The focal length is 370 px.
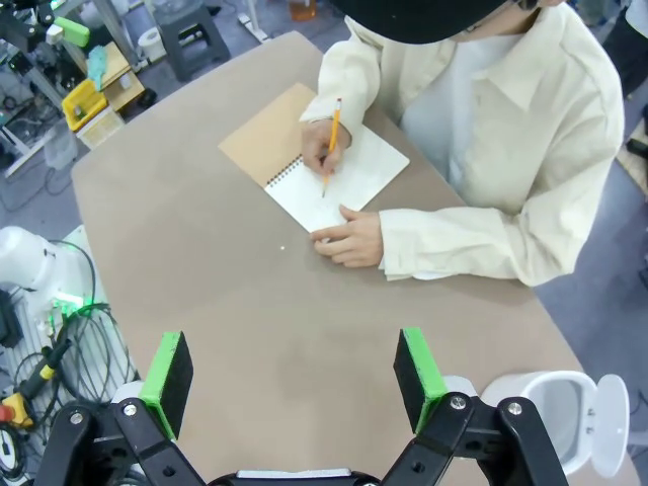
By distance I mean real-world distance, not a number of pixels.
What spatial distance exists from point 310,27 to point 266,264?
6.272 feet

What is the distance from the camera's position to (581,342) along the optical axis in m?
1.283

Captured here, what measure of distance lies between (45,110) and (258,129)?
2323 millimetres

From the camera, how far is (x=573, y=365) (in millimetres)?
474

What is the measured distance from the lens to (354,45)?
1.971 ft

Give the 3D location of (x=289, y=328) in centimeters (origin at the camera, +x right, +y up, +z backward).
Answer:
(-5.1, -11.1, -52.7)

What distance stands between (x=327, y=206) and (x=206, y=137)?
277 mm

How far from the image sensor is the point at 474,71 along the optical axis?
462 millimetres

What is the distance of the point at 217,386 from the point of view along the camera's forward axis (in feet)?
1.662

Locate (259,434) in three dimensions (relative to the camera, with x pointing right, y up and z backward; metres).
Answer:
(-0.093, -0.263, -0.481)

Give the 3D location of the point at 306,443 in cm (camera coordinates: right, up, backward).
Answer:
(-2.6, -27.2, -47.4)

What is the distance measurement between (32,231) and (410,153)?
6.829ft

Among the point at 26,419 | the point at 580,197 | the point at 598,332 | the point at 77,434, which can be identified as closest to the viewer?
the point at 77,434

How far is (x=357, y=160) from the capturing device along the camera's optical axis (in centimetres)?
60.4

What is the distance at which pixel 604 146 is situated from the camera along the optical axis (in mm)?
350

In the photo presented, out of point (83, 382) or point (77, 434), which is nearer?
point (77, 434)

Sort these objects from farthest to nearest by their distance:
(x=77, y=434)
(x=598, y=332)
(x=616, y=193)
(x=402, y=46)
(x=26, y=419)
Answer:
(x=616, y=193), (x=598, y=332), (x=26, y=419), (x=402, y=46), (x=77, y=434)

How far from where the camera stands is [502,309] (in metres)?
0.512

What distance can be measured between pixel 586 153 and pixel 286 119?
1.643ft

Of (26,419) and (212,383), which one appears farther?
(26,419)

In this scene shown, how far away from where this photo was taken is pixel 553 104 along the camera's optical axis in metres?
0.374

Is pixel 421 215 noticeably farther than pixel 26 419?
No

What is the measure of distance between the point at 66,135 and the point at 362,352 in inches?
85.14
